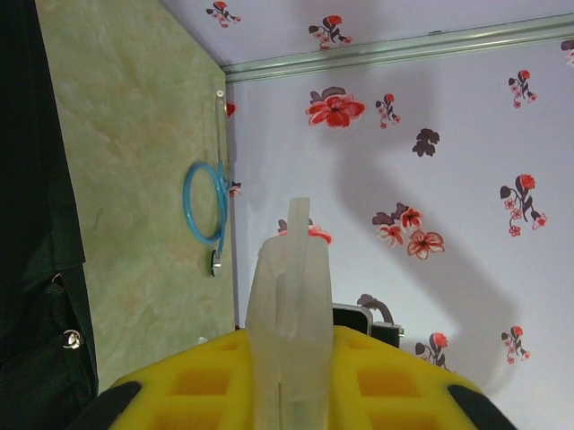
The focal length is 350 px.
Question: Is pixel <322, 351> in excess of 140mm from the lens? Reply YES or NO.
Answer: NO

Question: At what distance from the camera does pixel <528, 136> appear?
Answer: 643mm

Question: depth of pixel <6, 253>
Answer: 196mm

